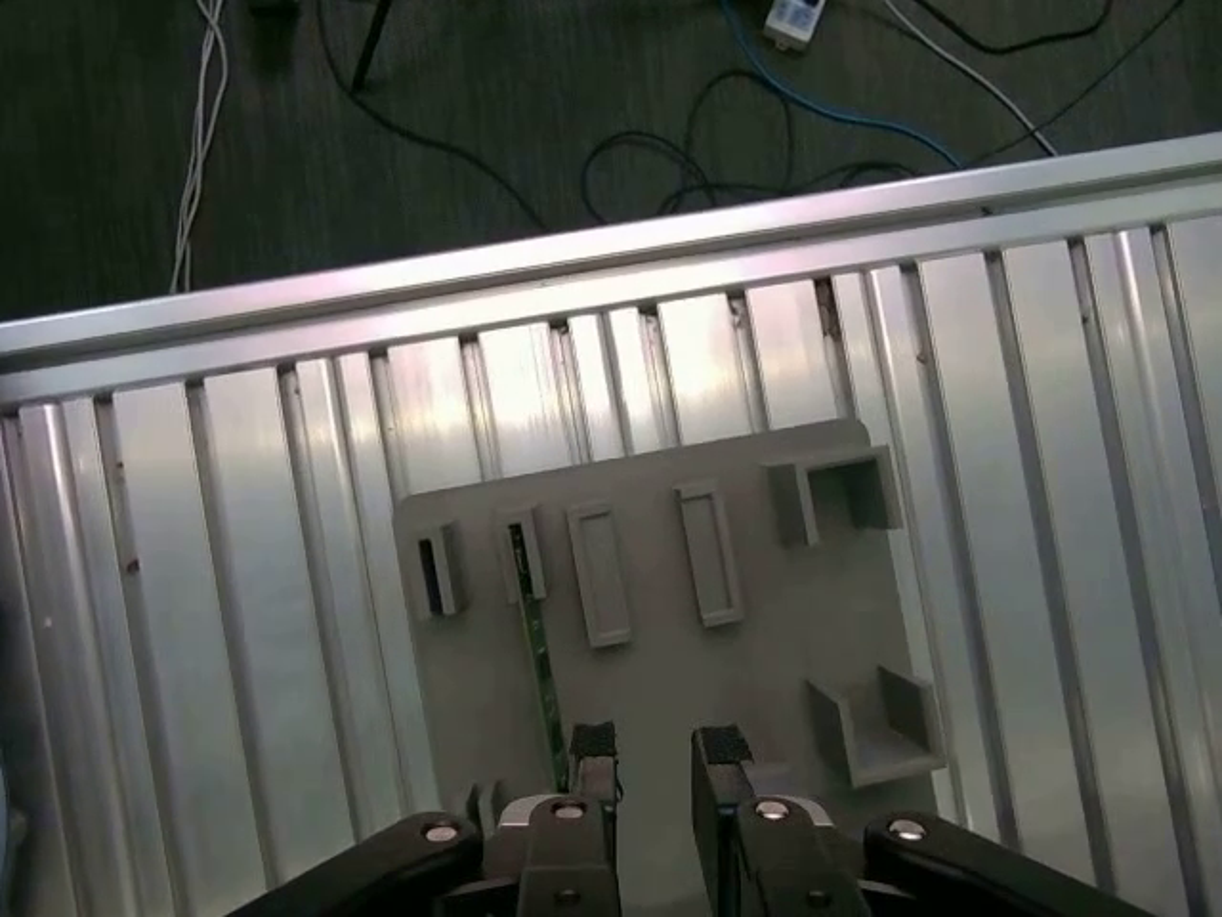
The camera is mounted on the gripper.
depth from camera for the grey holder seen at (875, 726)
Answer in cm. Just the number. 31.8
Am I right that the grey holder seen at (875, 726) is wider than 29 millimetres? Yes.
